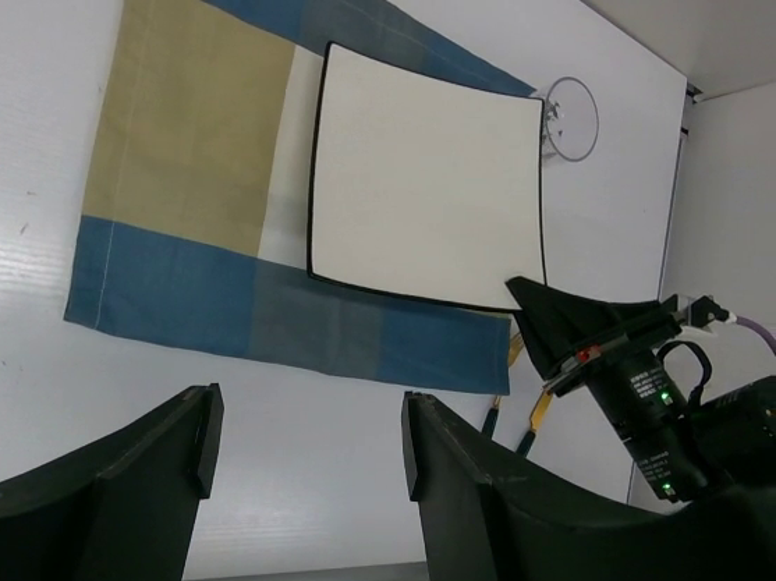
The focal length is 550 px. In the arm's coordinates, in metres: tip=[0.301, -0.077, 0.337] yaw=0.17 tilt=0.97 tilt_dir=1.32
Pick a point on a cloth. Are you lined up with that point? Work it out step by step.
Cloth: pixel (188, 261)
Spot straight below the gripper: (111, 348)
Gap right in the picture ≈ 0.059 m
Gap up in the picture ≈ 0.071 m
Picture right, in the arm's axes = (cos(yaw), sin(yaw)) = (cos(0.17), sin(0.17)) = (0.986, 0.169)
Picture up, in the arm's axes = (-sin(yaw), cos(yaw)) = (-0.169, 0.986)
Move = gap right * picture right + gap up * picture up = 0.059 * (0.986, 0.169) + 0.071 * (-0.169, 0.986) = (0.046, 0.080) m
Goal = tip + move = (0.301, -0.077) + (0.046, 0.080) = (0.347, 0.003) m
Length of the move = sqrt(0.046^2 + 0.080^2) = 0.092 m
Lined up (within 0.02 m)? 0.092 >= 0.02, so no
